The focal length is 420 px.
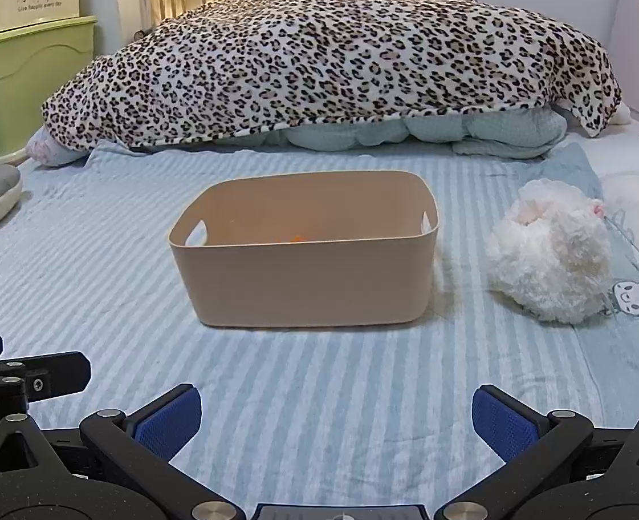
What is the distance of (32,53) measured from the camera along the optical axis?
3.640ft

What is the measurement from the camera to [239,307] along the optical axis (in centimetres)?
45.0

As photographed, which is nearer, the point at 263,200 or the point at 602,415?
the point at 602,415

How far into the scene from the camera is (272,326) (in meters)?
0.464

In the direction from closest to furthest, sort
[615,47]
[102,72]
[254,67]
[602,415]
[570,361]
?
[602,415]
[570,361]
[254,67]
[102,72]
[615,47]

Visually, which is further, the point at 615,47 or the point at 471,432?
the point at 615,47

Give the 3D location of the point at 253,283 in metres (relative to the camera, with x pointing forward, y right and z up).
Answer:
(0.429, -0.067, -0.023)

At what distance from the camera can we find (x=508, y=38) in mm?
756

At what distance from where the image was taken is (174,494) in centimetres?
6.0

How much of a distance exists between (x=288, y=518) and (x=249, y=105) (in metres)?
0.990

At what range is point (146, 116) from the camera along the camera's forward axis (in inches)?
39.60

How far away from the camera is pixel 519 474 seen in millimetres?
62

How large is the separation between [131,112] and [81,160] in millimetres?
274

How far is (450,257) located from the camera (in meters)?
0.564

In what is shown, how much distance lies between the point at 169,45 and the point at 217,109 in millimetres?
257

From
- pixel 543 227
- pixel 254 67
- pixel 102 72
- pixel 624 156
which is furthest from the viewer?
pixel 102 72

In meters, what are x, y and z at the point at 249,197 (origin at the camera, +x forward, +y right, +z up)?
(0.586, -0.097, 0.087)

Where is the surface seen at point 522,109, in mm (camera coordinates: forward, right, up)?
(813, 434, 334)

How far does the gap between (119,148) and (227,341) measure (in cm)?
83.5

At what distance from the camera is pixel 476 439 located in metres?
0.330

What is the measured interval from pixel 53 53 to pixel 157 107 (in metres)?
0.721

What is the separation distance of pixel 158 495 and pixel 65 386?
0.436 ft

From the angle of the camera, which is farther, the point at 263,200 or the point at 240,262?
the point at 263,200
